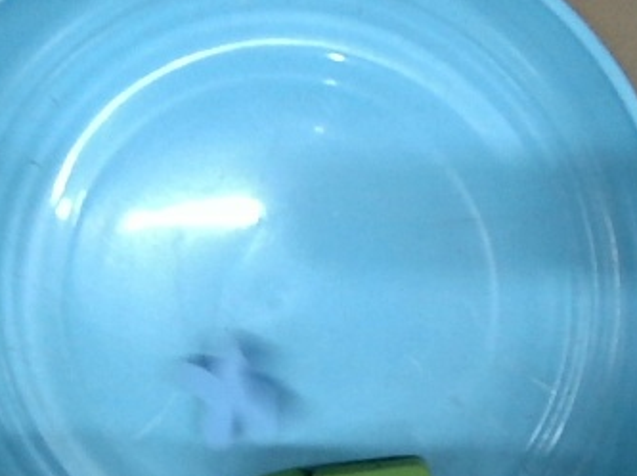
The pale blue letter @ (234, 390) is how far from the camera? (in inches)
About 7.8 in.
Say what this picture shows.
A blurry pale lavender-blue item lies on a shiny blue plate, with something green at the bottom edge of the view.
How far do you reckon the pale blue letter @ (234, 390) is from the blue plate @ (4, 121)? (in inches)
About 3.6 in.
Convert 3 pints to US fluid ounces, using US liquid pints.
Three US liquid pints is 48 US fluid ounces.
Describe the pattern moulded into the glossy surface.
Concentric circular rings
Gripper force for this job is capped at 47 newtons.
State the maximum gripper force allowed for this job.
47 newtons
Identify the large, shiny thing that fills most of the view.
It is a round blue plate or shallow dish.
